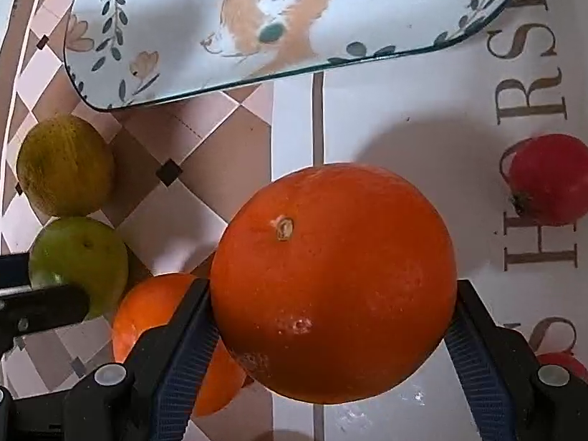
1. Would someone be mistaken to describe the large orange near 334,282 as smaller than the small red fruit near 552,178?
yes
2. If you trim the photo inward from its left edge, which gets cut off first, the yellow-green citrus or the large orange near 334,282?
the yellow-green citrus
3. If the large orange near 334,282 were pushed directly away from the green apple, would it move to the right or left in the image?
right
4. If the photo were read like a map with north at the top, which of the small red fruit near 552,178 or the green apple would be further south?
the green apple
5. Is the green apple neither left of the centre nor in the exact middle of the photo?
no
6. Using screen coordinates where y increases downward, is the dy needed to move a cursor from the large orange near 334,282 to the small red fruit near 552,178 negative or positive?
negative
